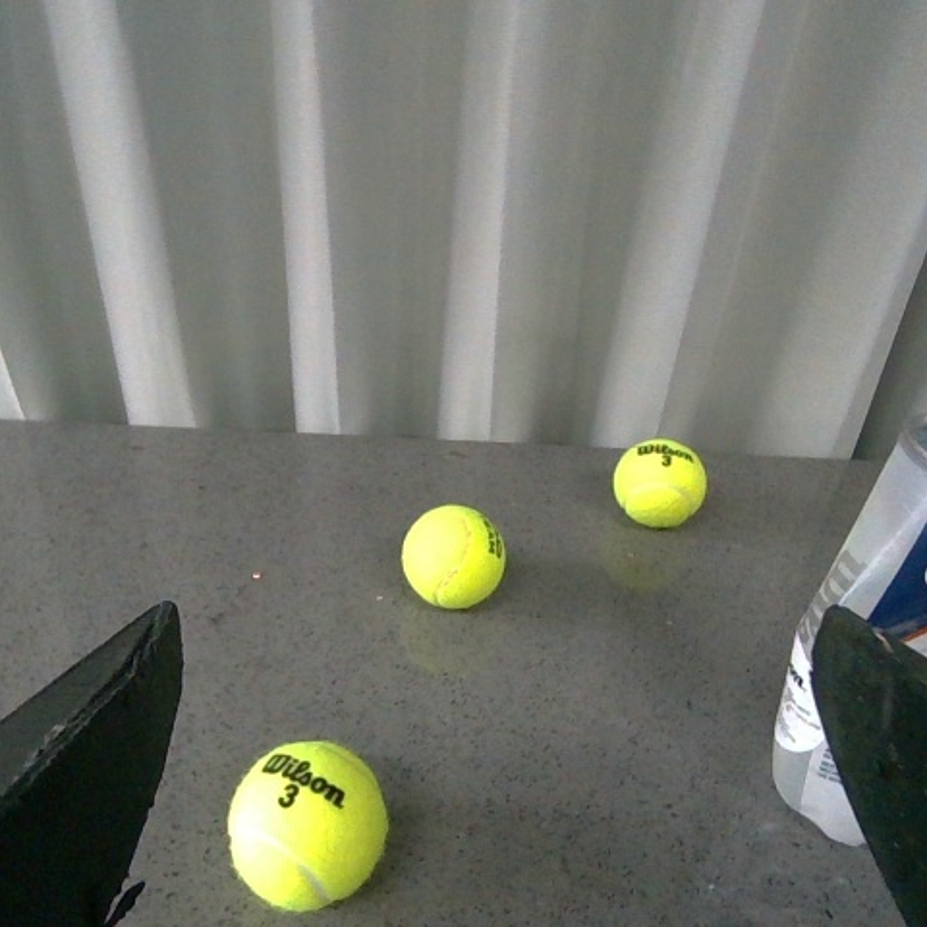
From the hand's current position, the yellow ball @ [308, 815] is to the left.
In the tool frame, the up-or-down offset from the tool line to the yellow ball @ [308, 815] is 20.8 centimeters down.
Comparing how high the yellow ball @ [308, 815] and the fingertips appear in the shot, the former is lower.
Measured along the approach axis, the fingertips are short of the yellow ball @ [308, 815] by 12.4 centimeters.
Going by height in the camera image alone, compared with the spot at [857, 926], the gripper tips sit higher.
